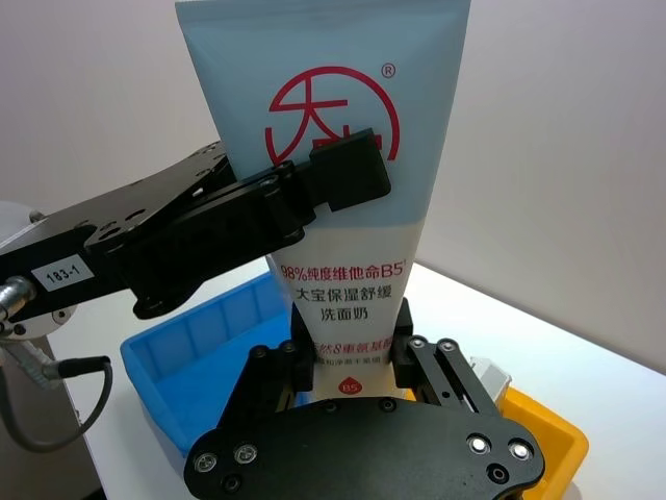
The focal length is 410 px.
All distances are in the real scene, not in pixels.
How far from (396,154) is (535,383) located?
1.401 feet

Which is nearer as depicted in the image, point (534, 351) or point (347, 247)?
point (347, 247)

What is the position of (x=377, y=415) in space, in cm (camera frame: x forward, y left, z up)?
(11.8, -1.2, -4.8)

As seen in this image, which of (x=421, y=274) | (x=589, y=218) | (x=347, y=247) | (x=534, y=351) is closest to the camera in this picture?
(x=347, y=247)

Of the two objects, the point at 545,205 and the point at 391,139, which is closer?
the point at 391,139

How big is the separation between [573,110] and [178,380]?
0.516 metres

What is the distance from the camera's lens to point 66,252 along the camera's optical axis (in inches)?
5.08

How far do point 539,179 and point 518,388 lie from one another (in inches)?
9.02

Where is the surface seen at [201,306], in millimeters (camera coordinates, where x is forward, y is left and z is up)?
(487, 159, -68)

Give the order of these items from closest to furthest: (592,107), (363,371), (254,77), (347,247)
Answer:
(254,77) < (347,247) < (363,371) < (592,107)

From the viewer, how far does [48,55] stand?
641 millimetres

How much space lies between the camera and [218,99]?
0.338ft

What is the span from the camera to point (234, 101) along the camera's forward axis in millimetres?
102

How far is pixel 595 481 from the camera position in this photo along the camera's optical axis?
1.142ft

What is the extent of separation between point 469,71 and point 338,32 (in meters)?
0.418

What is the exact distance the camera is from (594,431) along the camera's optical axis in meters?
0.388

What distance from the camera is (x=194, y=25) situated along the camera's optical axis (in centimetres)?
9.4

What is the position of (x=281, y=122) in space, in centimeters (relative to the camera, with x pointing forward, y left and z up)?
(10.4, 1.3, 3.2)

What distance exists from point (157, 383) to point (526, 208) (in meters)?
0.480

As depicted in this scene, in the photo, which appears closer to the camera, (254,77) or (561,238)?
(254,77)

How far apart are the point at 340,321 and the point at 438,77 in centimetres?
8.5

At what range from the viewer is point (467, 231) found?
1.814ft

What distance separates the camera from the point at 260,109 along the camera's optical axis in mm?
103
